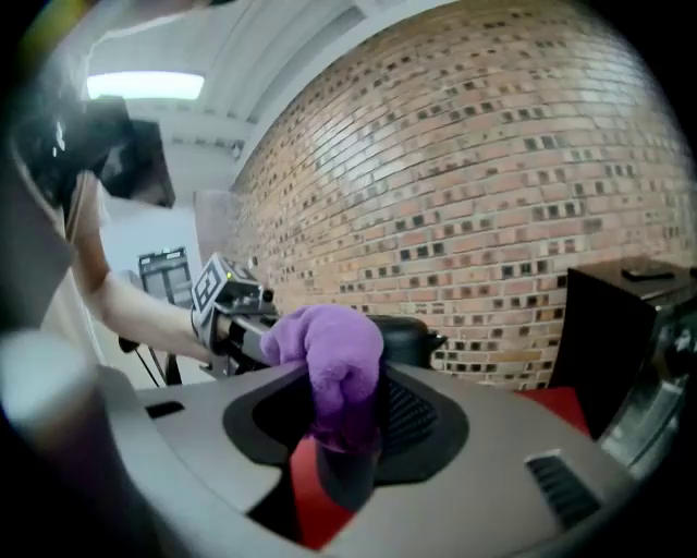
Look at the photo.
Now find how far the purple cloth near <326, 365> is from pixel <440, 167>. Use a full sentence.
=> The estimated distance from the purple cloth near <326, 365> to pixel <440, 167> is 0.724 meters.
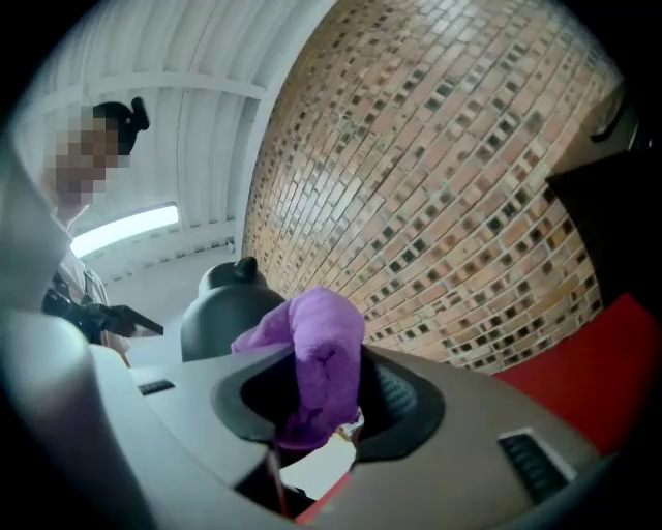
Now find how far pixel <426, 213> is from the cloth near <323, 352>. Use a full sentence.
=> The estimated distance from pixel <426, 213> to the cloth near <323, 352> is 0.590 meters.
